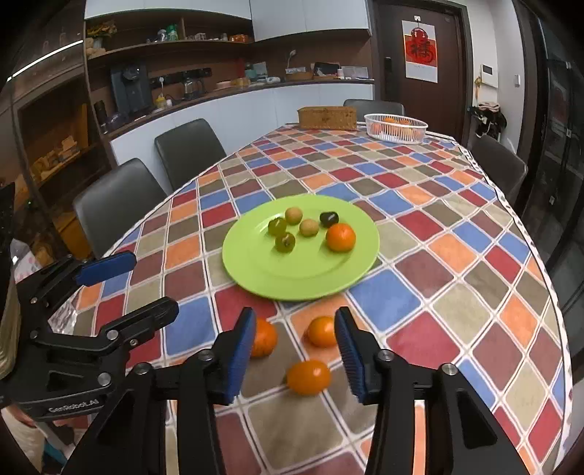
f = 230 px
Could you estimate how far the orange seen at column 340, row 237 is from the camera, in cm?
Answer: Approximately 28.4 cm.
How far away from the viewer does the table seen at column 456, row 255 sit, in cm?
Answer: I'd estimate 27.5 cm.
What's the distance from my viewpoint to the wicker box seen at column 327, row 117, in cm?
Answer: 83.8 cm.
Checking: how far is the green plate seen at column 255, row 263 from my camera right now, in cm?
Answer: 30.0 cm from the camera.
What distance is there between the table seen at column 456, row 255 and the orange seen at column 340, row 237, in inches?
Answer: Straight line: 7.3 in.
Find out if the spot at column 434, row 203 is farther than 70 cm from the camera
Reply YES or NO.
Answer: NO.
